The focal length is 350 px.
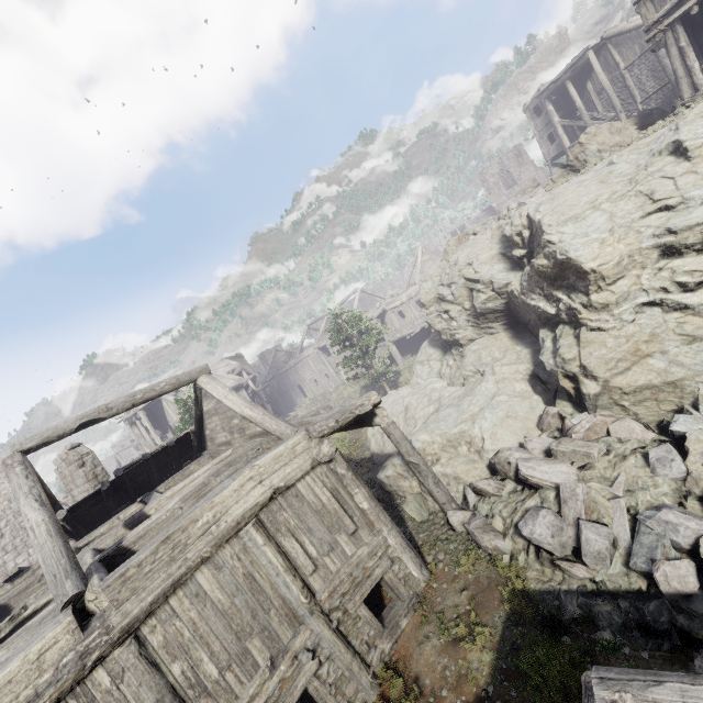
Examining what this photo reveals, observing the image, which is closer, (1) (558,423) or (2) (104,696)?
(2) (104,696)

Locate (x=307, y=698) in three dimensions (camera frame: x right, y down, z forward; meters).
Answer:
(-1.00, 7.76, 7.87)

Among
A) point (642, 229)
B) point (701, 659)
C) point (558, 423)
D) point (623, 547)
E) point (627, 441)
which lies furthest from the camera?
point (558, 423)

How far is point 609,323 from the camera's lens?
858 cm

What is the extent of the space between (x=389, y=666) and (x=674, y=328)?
381 inches

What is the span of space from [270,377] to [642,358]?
4446cm

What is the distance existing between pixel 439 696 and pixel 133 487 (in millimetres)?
11385

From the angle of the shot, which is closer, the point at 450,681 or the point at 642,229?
the point at 450,681

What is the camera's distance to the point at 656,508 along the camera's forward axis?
6266 millimetres

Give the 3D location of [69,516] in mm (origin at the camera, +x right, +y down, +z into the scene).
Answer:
(-8460, 4964, 10555)

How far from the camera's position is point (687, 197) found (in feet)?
25.3

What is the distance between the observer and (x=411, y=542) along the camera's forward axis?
10406mm

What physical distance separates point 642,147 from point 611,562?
1015 centimetres

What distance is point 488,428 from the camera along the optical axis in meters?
11.0

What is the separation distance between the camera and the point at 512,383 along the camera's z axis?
12320 mm

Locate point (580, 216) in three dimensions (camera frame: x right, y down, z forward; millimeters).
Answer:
(5991, -3520, 9195)

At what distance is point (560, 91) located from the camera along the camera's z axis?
32.2 meters

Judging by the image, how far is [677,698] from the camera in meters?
2.40

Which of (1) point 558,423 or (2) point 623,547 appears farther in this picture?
(1) point 558,423

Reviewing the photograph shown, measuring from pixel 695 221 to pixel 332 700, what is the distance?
1208 centimetres

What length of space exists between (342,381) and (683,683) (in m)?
41.4

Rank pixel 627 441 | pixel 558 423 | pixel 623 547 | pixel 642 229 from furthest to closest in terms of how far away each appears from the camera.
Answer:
pixel 558 423 > pixel 642 229 > pixel 627 441 > pixel 623 547

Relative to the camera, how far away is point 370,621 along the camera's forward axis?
7543mm
